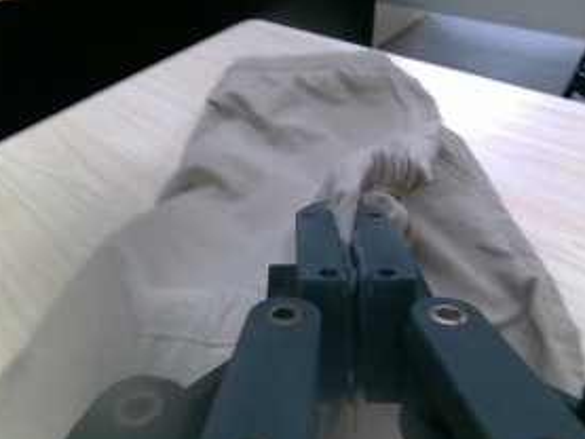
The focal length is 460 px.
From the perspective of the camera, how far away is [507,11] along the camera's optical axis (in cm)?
141.2

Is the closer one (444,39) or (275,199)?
(275,199)

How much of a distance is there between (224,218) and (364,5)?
1.12m

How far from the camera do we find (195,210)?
356mm

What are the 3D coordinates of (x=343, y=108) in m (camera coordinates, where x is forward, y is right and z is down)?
(0.406, 0.045, -0.098)

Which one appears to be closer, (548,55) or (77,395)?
(77,395)

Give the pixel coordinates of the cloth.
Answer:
[383,167]

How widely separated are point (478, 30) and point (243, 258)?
194.1 cm

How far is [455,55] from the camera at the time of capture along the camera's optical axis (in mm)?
1800

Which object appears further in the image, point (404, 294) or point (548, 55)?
point (548, 55)

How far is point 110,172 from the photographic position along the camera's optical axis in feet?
1.43

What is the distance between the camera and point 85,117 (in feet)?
1.70

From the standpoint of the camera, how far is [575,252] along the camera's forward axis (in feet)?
0.99

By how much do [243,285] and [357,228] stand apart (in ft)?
0.67

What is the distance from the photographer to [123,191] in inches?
16.18

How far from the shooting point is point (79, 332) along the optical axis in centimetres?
30.1

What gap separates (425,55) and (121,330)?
6.023ft

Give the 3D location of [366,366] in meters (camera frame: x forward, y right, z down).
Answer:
(0.082, 0.013, 0.026)
